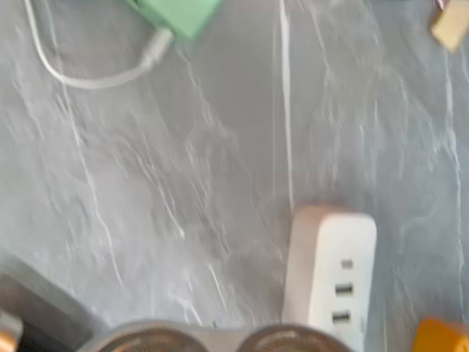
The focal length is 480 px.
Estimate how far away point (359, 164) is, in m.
0.291
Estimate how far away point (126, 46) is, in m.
0.226
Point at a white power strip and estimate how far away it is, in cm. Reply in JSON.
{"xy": [330, 266], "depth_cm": 25.3}
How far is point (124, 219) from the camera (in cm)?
23.1
